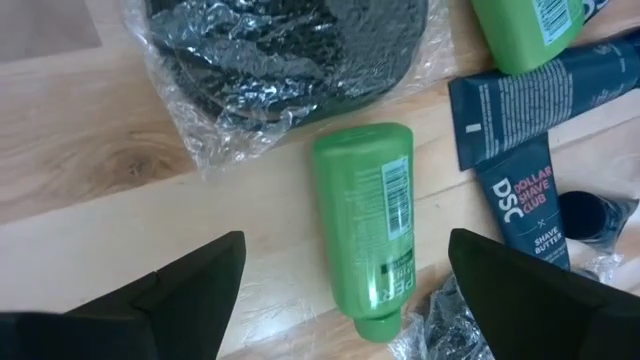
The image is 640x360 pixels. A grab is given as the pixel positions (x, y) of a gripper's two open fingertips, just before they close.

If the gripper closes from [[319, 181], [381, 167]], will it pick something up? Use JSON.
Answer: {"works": false, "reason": "too_narrow"}

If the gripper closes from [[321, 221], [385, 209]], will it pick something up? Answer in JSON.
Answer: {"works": false, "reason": "too_narrow"}

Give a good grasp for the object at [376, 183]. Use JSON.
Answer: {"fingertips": [[257, 231], [433, 202]]}

